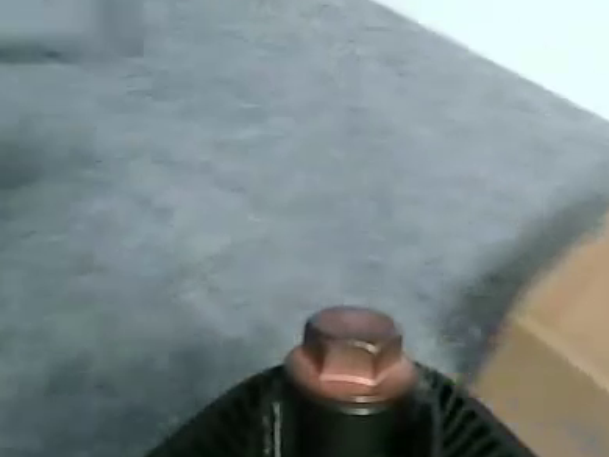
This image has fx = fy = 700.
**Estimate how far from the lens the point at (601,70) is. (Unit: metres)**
~0.444 metres

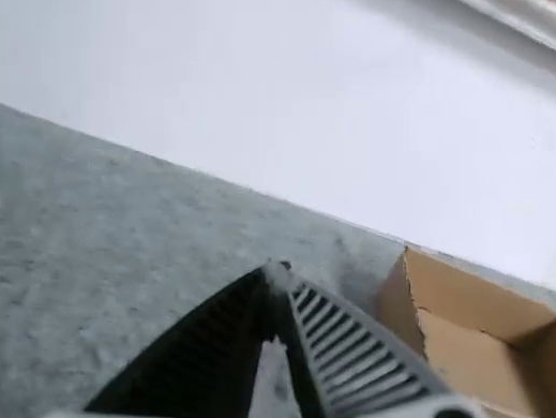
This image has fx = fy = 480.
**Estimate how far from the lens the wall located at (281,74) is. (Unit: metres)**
~0.454 metres

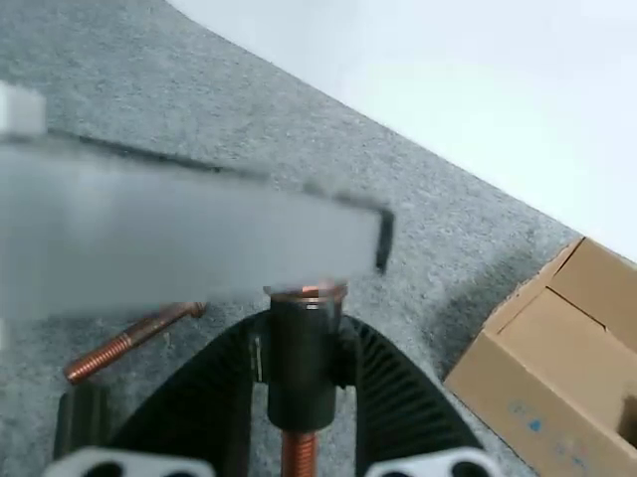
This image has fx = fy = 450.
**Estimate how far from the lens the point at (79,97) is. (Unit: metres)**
~0.394 metres

